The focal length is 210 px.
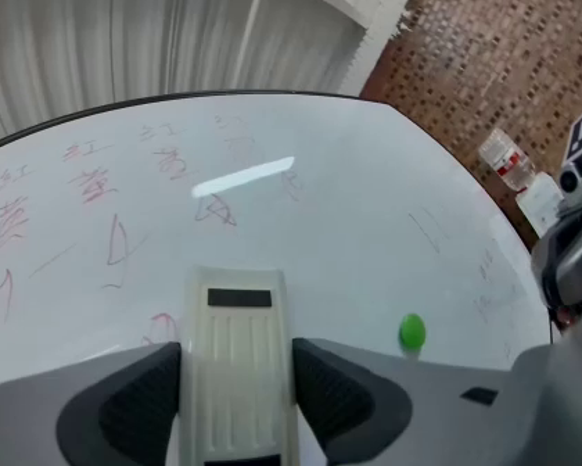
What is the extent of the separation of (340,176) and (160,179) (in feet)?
0.703

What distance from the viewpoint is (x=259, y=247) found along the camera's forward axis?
16.6cm

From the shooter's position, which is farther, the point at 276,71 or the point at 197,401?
the point at 276,71

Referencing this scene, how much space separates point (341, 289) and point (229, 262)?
9.3 centimetres

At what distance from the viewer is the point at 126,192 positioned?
14.5 centimetres

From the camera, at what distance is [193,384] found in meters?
0.082

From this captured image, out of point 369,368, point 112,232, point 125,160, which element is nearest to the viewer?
point 369,368

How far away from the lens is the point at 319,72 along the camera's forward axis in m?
1.974

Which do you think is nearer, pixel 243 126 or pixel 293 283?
pixel 293 283

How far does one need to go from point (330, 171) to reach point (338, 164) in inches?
1.13

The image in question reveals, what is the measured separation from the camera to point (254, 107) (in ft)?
1.050

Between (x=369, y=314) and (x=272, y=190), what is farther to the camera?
(x=272, y=190)

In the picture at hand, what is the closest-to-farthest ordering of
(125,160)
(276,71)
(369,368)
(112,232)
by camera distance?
(369,368)
(112,232)
(125,160)
(276,71)

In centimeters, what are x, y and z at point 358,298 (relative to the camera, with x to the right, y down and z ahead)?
(5.7, 5.4, 17.4)

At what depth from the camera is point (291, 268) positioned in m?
0.166

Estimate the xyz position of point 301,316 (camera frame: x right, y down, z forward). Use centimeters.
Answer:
(0.9, 5.9, 14.6)

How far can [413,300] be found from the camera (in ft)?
0.649

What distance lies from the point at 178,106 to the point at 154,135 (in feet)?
0.306

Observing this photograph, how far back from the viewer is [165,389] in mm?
71

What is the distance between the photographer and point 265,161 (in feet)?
0.775

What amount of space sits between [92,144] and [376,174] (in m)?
0.385

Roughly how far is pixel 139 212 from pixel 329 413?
182mm

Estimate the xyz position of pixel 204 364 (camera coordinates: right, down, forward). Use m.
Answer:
(-0.040, 0.066, 0.087)
